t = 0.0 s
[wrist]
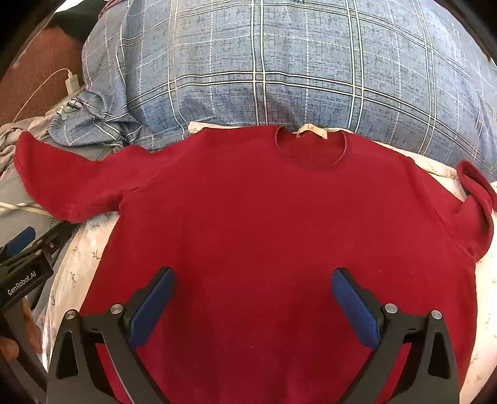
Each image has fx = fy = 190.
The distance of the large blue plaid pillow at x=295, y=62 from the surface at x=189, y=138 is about 19.2 cm.
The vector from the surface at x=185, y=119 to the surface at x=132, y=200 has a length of 19.3 cm.
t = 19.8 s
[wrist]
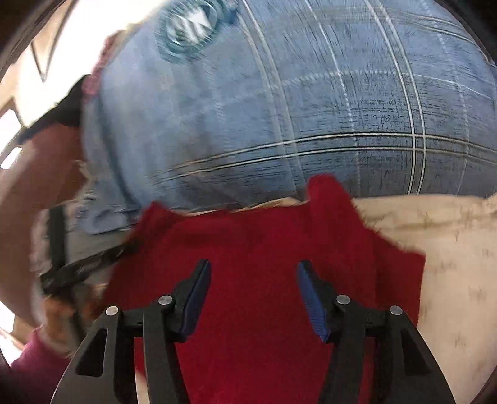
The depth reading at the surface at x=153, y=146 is 29.3 cm.
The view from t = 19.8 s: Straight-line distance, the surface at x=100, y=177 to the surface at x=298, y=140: 53.8 cm.
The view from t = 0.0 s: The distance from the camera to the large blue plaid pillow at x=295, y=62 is 20.9 cm.
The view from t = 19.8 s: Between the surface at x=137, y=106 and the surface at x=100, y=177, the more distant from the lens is the surface at x=100, y=177.
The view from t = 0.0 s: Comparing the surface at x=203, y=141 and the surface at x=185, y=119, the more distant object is the surface at x=185, y=119.
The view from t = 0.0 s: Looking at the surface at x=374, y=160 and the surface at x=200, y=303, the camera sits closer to the surface at x=200, y=303.
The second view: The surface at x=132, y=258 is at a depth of 24.1 cm.
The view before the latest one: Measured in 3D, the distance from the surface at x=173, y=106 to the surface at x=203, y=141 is 12.1 cm.
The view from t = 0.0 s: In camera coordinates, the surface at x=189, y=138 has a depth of 24.8 cm.
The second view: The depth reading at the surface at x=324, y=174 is 20.4 cm.
